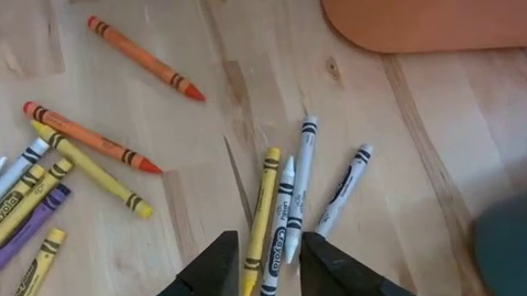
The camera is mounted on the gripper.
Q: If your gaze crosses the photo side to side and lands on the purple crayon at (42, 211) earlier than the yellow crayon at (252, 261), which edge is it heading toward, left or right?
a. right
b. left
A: a
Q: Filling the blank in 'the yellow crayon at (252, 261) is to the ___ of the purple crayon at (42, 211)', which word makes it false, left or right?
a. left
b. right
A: a
